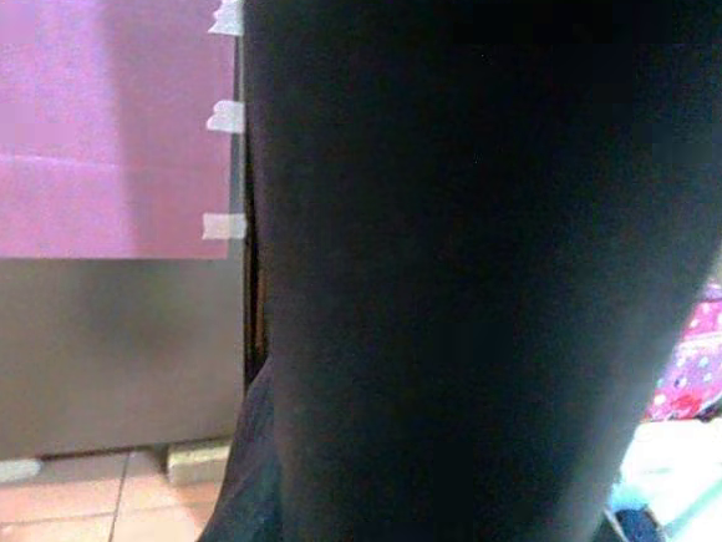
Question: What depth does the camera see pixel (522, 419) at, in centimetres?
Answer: 6.3 cm

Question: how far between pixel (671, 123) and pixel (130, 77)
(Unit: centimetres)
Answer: 53.8 cm

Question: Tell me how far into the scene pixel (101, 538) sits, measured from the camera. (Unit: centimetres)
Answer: 80.3 cm

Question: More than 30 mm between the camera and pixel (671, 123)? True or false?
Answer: true

